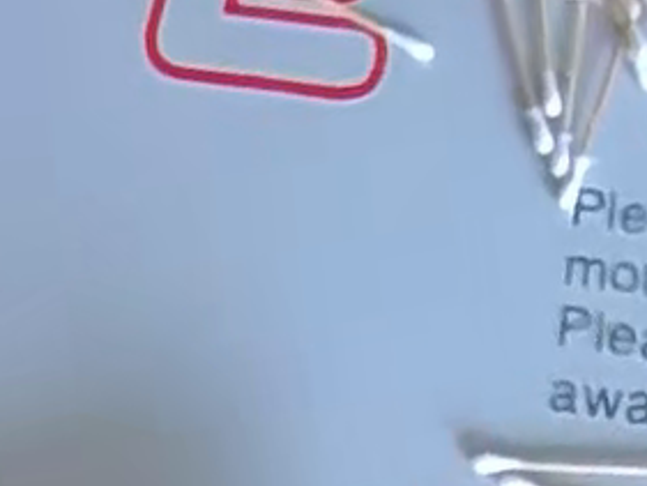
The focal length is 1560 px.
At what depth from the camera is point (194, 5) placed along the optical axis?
0.462 meters

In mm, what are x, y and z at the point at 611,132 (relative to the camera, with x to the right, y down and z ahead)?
(80, -30, 434)

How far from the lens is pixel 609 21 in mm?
448

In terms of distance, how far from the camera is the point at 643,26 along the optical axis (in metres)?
0.446

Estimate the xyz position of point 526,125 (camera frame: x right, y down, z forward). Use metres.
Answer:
(0.056, -0.032, 0.434)

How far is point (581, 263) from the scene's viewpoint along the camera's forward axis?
0.417 m

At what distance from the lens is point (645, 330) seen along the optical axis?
407 millimetres

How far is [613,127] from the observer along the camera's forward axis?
435mm

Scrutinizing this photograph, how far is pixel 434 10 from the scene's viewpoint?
0.455 meters

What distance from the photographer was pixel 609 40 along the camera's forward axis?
1.462ft

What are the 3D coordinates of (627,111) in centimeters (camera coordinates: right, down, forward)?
(8.5, -3.6, 43.8)

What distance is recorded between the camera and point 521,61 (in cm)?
44.5
